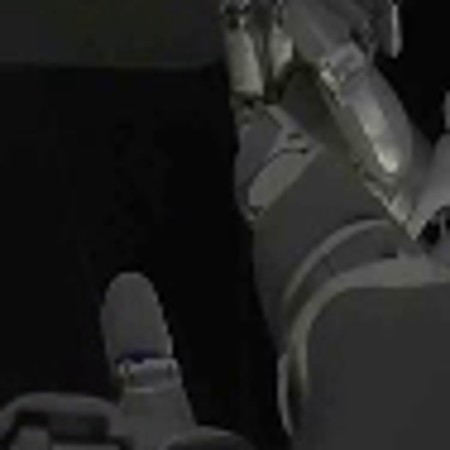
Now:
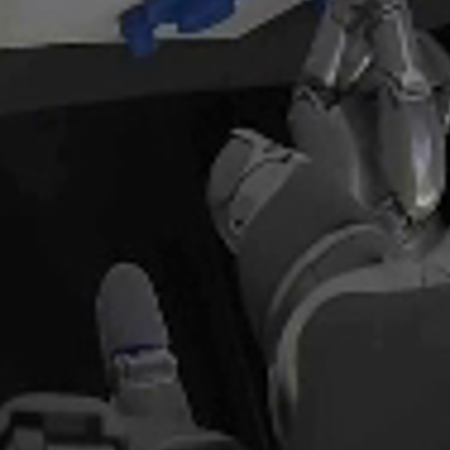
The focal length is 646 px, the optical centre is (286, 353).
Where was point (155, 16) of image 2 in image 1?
out of view
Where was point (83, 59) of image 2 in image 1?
out of view
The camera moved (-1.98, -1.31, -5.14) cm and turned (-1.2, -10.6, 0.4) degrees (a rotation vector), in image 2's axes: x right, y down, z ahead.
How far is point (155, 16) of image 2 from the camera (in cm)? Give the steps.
Same point in image 1: out of view, so can't triangulate
Estimated depth ≈ 32.5 cm
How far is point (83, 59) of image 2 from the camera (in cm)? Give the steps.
Same point in image 1: out of view, so can't triangulate
Estimated depth ≈ 39.9 cm
